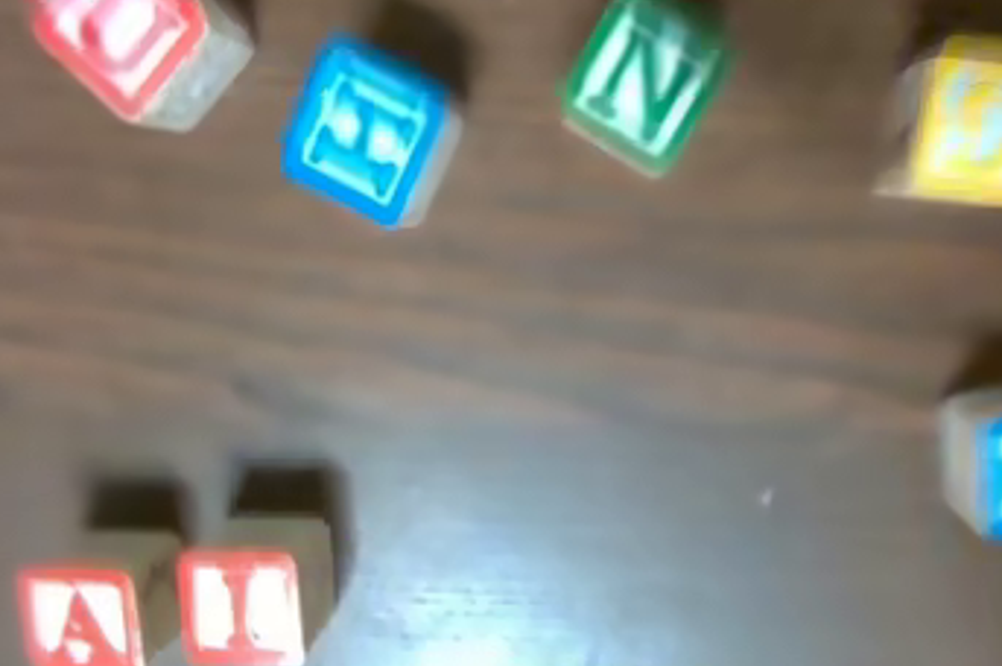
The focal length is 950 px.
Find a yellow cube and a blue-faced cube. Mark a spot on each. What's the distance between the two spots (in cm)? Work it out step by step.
Yellow cube: at (988, 94), depth ≈ 21.0 cm
Blue-faced cube: at (369, 141), depth ≈ 21.5 cm
Offset in the image plane ≈ 13.9 cm
Depth offset = 21.5 - 21.0 = 0.5 cm
Distance = sqrt(offset in the image plane^2 + depth offset^2) = sqrt(13.9^2 + 0.5^2) = 13.9 cm
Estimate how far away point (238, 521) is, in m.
0.27
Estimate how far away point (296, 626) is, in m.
0.24
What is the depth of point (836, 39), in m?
0.24
